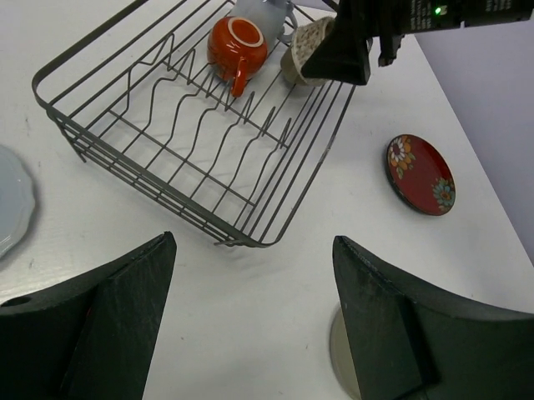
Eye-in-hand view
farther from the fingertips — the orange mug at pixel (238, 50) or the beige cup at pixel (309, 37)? the orange mug
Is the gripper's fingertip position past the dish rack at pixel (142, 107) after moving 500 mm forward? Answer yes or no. yes
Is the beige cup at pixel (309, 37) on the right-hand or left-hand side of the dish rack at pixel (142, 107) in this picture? right
